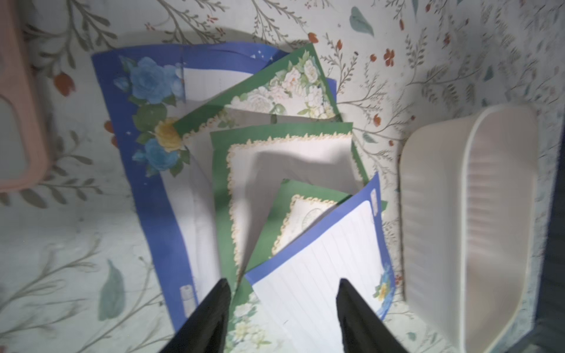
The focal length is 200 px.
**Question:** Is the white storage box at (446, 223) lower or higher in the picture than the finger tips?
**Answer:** In the picture, the white storage box at (446, 223) appears higher than the finger tips.

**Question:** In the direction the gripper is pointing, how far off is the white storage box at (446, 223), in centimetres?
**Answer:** It's 7.8 cm.

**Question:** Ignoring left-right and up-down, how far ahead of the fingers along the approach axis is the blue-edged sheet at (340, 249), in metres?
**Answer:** Approximately 0.056 m.

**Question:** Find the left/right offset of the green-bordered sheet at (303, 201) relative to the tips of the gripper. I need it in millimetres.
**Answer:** Approximately 14 mm to the right.

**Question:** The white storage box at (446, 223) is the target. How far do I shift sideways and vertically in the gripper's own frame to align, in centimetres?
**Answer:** The sideways and vertical offset from the gripper's axis to the white storage box at (446, 223) is 14.7 cm to the right and 2.7 cm down.

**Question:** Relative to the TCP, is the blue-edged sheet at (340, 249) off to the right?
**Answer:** yes

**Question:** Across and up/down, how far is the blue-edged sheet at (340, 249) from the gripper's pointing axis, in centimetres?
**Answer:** To line the gripper up with the blue-edged sheet at (340, 249) in its own frame, it should move 4.7 cm to the right and 3.4 cm down.

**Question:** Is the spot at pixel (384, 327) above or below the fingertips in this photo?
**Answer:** The spot at pixel (384, 327) appears below the fingertips in the photo.

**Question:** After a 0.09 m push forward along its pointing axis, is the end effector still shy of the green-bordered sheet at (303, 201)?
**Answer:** no

